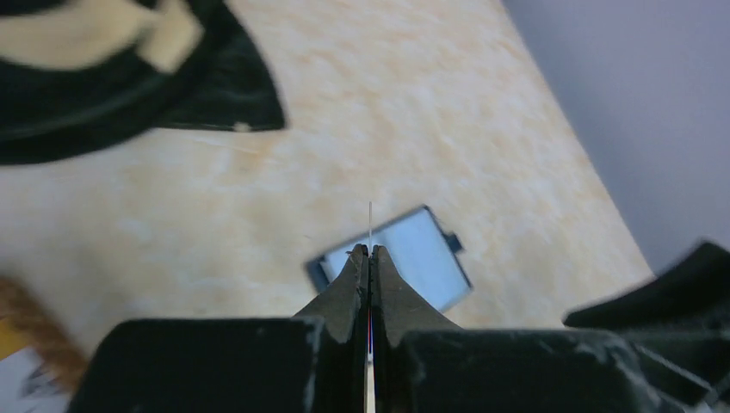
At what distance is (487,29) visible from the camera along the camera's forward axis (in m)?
0.61

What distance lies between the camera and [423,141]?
17.55 inches

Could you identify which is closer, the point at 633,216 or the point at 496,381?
the point at 496,381

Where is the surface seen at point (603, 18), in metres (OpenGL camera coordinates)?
(0.384, 0.310, -0.605)

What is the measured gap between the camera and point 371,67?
44.7cm

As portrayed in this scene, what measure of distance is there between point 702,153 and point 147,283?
2.437 feet

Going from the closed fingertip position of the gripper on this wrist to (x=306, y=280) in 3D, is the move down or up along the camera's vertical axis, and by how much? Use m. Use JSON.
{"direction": "down", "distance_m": 0.044}

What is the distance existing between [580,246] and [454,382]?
0.58m

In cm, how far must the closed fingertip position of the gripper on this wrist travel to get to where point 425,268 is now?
22.9

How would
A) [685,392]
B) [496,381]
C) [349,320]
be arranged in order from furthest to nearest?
[685,392], [349,320], [496,381]

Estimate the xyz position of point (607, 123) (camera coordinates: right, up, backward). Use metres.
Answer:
(0.416, 0.146, -0.649)

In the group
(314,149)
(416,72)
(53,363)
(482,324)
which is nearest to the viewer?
(53,363)

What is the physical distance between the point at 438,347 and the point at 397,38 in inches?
20.21

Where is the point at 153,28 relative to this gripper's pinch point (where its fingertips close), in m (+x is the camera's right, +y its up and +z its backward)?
(-0.126, 0.123, -0.064)

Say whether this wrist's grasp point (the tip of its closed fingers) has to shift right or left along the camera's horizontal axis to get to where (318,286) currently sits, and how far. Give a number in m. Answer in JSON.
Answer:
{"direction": "left", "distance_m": 0.046}

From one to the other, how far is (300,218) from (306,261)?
0.04 meters

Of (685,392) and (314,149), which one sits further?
(314,149)

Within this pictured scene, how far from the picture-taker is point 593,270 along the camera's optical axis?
1.712 feet

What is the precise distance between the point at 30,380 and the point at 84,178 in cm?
13.4

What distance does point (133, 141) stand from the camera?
0.29 meters

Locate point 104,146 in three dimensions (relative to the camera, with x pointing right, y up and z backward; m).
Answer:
(-0.199, 0.045, -0.274)

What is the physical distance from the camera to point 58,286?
24.0 cm

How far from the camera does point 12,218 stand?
0.790 feet

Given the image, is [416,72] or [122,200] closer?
[122,200]

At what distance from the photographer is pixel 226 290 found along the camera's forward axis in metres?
0.29

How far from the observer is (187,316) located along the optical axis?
270 mm

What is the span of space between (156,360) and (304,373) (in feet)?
0.04
